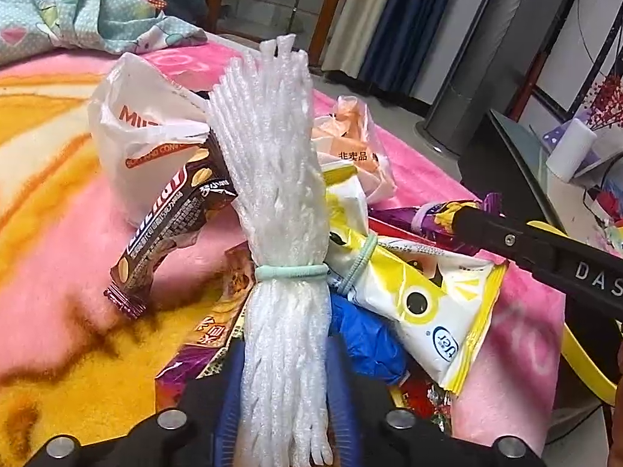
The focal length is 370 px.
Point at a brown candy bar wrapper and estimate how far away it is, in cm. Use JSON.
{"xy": [199, 188], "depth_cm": 12.6}
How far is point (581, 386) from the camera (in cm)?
26.3
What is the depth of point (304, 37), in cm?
209.2
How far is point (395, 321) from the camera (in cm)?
12.9
